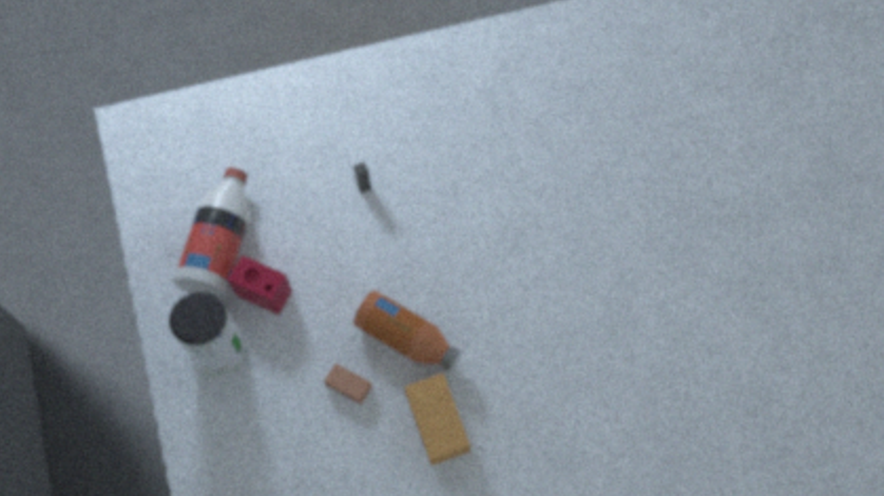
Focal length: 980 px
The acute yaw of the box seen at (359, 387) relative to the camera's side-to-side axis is 30°.
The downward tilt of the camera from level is 65°.
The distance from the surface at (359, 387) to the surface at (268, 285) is 6.7 in.
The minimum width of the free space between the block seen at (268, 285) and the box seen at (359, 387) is 4.1 in.
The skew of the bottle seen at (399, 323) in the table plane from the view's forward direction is 57°.
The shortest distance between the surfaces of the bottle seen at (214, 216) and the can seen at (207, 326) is 1.3 in.
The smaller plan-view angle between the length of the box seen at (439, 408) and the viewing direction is 18°.
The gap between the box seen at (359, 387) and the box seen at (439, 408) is 1.7 in.
